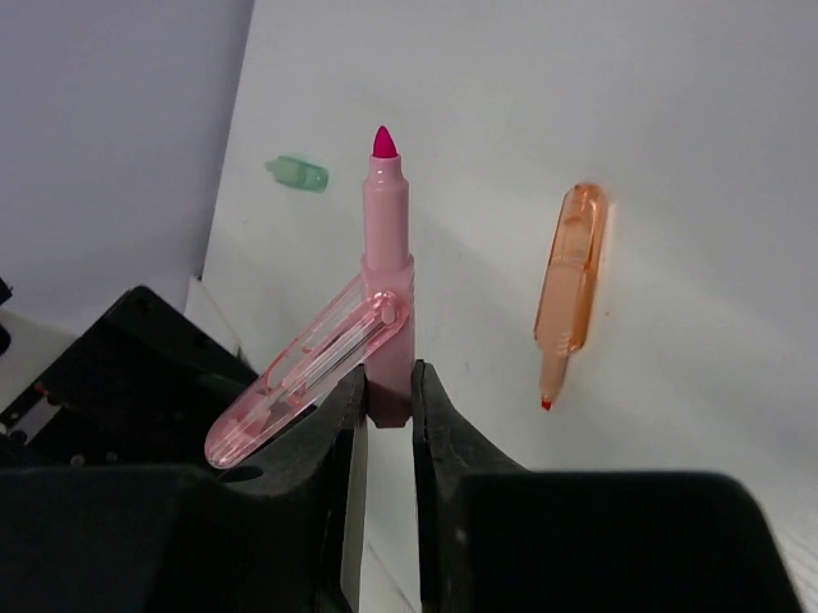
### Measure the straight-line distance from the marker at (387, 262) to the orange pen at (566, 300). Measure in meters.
around 0.153 meters

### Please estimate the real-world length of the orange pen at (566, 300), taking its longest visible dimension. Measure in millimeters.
around 116 millimeters

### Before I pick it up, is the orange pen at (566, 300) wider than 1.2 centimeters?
yes

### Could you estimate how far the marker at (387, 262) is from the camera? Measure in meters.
around 0.120 meters

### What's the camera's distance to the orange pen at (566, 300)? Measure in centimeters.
around 25.0 centimeters

